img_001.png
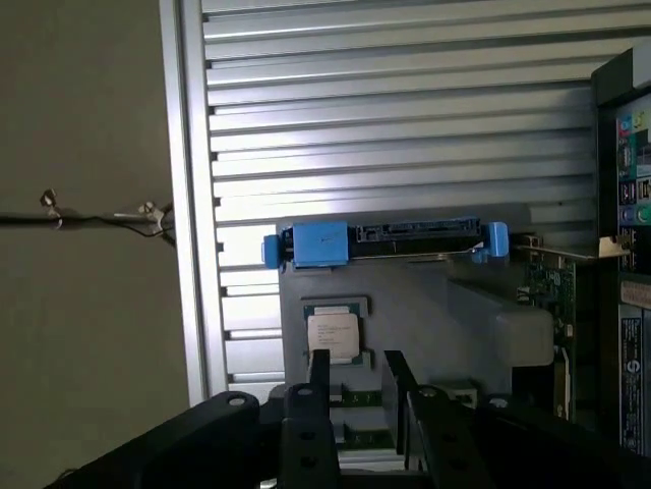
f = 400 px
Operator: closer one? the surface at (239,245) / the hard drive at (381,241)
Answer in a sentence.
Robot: The hard drive at (381,241) sits closer.
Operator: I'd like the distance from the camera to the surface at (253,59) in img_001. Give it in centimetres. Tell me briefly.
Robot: Maybe 34.1 cm.
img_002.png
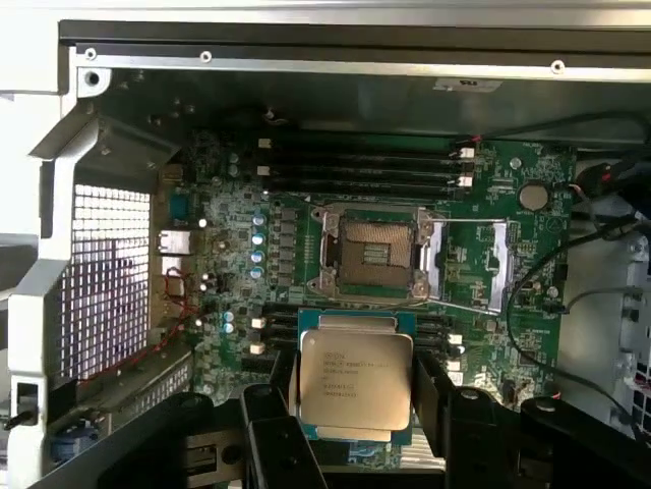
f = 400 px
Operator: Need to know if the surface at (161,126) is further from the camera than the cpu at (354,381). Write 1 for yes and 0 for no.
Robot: 1
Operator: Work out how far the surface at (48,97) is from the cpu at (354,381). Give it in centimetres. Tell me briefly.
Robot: Just about 17.6 cm.
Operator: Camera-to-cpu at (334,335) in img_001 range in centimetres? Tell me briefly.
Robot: 32.7 cm from the camera.
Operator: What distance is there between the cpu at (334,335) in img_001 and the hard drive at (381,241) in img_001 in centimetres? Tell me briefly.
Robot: About 15.5 cm, straight-line.
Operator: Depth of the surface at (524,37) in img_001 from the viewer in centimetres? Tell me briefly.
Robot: 32.9 cm, roughly.
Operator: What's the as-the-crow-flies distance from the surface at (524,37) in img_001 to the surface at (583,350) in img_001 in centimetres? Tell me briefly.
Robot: Roughly 26.8 cm.
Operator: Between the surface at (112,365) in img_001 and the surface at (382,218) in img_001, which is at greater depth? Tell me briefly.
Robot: The surface at (112,365) in img_001.
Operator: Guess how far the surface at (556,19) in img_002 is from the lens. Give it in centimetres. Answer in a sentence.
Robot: It's 14.8 cm away.
